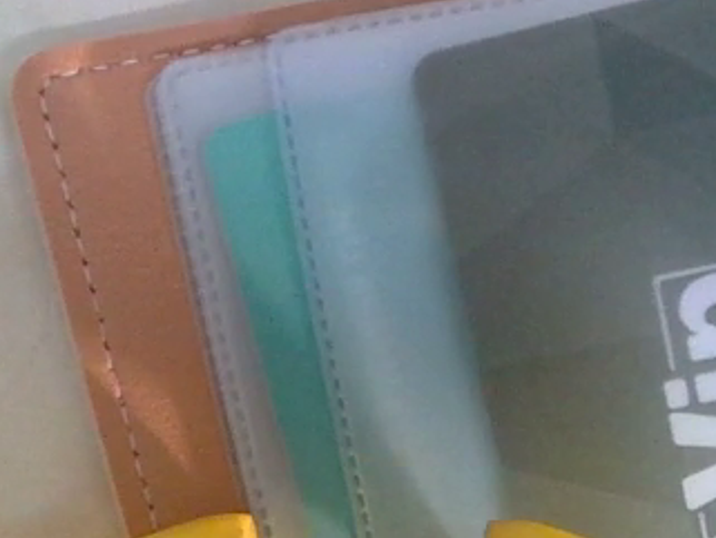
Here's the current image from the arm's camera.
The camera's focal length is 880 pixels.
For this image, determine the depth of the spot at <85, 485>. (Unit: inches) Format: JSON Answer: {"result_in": 3.6}
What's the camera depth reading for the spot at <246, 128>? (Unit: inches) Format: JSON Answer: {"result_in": 3.5}
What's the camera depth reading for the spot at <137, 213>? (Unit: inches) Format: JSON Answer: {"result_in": 3.7}
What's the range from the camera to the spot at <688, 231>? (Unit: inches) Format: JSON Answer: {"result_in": 3.6}
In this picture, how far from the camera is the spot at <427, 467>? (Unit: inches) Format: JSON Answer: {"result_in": 3.7}
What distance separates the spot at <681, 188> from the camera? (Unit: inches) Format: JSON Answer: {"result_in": 3.6}
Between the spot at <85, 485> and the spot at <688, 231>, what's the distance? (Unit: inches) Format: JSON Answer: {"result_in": 2.7}
